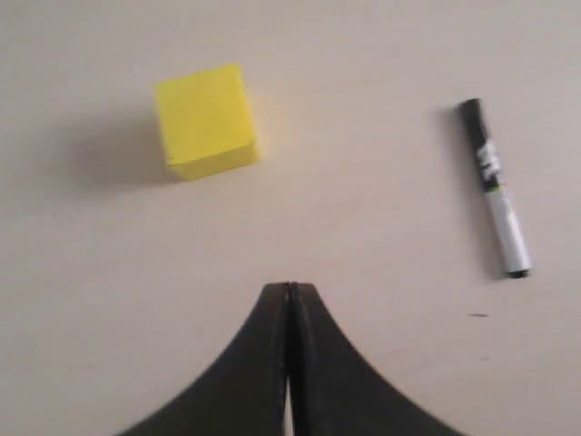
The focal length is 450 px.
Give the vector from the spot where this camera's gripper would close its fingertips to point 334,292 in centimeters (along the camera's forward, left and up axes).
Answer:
(22.8, -3.4, -4.2)

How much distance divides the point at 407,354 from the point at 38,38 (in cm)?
39.2

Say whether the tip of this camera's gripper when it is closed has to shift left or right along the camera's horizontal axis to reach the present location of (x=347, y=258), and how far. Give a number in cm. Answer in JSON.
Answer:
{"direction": "right", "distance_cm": 4.4}

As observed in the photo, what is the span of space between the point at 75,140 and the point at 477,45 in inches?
13.28

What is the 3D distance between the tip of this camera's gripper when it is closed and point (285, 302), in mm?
19

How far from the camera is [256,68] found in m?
0.372

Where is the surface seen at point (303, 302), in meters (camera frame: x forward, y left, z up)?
(0.103, -0.003, -0.024)

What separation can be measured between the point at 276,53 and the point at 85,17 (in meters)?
0.163

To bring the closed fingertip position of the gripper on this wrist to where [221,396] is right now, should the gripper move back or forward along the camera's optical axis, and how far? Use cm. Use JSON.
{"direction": "back", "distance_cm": 5.2}

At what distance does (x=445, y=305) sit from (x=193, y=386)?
310mm

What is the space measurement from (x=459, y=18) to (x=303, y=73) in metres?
0.137

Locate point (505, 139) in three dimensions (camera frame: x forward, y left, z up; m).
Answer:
(0.361, -0.173, 0.047)

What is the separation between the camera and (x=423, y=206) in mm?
355

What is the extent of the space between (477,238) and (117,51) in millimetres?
328

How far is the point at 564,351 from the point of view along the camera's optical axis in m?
0.339

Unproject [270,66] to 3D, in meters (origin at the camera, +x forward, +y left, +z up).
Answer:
(0.372, 0.016, 0.109)

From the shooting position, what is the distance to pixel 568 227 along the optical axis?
35.0 centimetres

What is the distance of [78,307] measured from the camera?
34.7cm

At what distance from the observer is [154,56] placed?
37.4cm

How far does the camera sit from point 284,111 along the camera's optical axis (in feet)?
1.204

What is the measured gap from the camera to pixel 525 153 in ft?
1.177

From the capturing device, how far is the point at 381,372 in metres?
0.340
